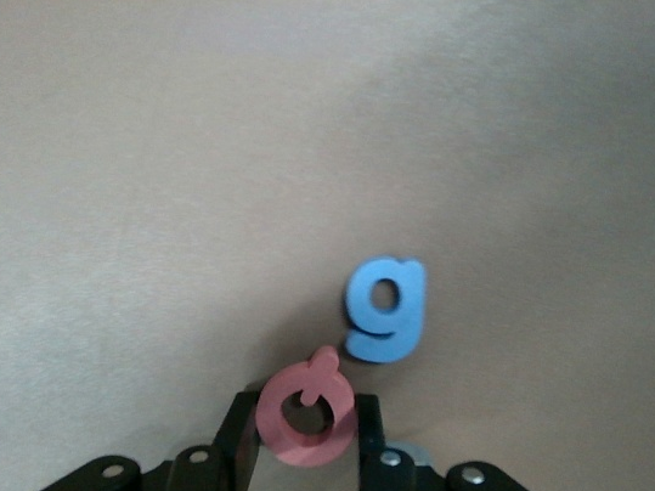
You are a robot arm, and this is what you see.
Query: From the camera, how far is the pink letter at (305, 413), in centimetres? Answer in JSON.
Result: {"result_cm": 15.6}
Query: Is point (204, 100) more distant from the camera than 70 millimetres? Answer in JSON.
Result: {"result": true}
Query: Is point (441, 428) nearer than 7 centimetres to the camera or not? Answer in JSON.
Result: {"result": false}
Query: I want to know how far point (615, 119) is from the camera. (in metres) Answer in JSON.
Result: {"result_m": 0.148}
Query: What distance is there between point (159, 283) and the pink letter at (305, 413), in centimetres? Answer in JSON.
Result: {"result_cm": 6.5}
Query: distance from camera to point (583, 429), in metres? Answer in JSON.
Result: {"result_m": 0.156}
